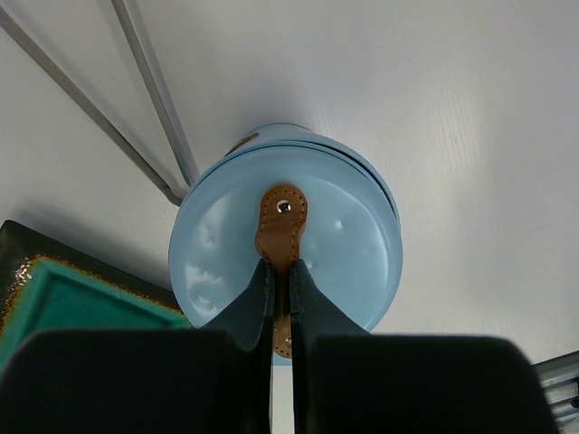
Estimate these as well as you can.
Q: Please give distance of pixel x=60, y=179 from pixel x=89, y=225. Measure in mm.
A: approx. 46 mm
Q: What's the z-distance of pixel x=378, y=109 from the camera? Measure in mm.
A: approx. 309 mm
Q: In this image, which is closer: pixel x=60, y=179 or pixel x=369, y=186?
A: pixel x=369, y=186
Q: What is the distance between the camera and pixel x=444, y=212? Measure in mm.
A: approx. 343 mm
